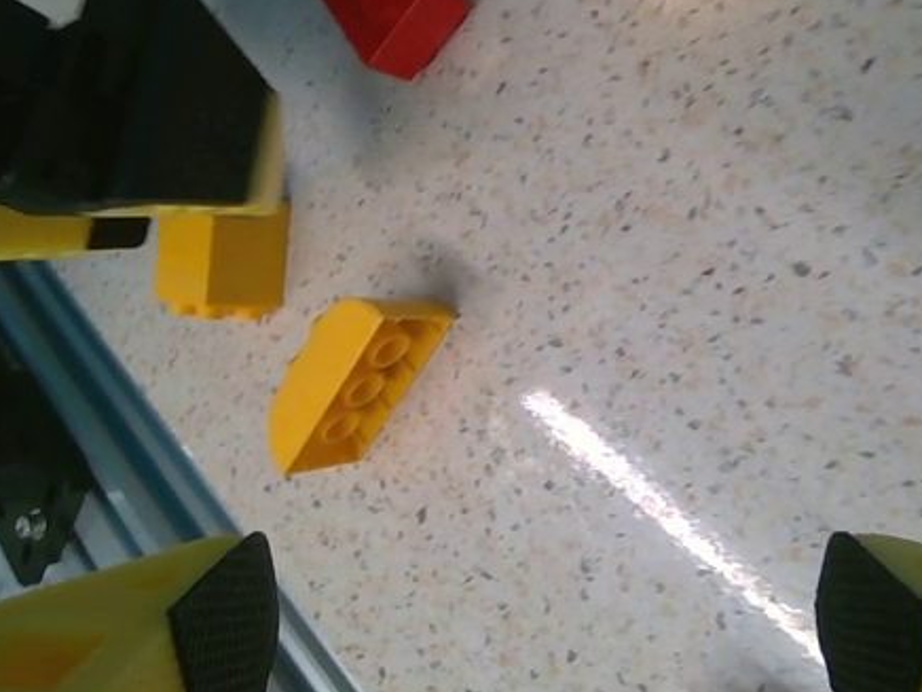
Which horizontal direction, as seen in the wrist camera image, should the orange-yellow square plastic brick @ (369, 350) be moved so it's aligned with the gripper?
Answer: right
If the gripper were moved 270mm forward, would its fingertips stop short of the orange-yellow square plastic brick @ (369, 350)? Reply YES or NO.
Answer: NO
